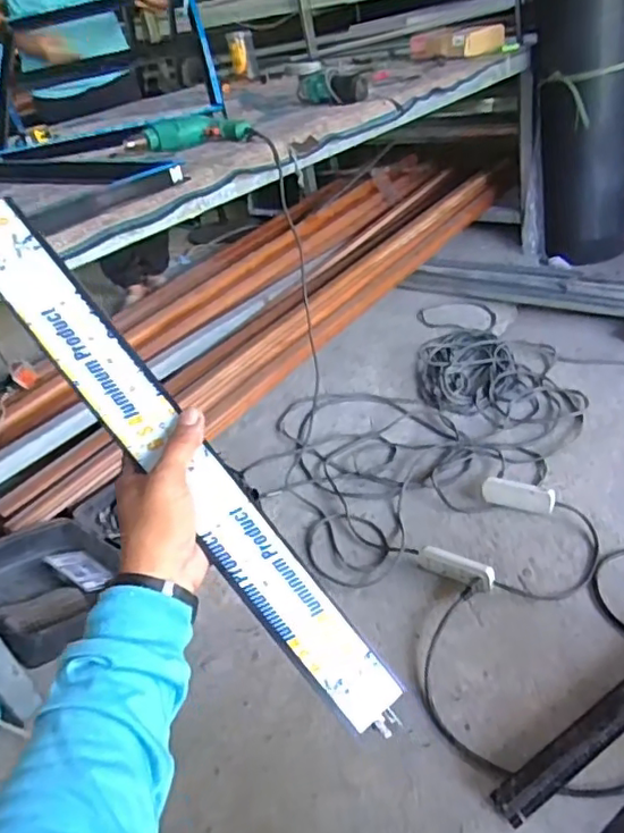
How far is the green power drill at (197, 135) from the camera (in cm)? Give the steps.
Endpoints: (123, 146), (252, 126)
Physical size ≈ 29.7 cm
Size in pixels = √((252 - 123)² + (146 - 126)²) = 131 px
Focal length ≈ 640 px
Distance from the camera = focal length × physical size / size in pixels = 640 × 29.7 / 131 = 145.1 cm
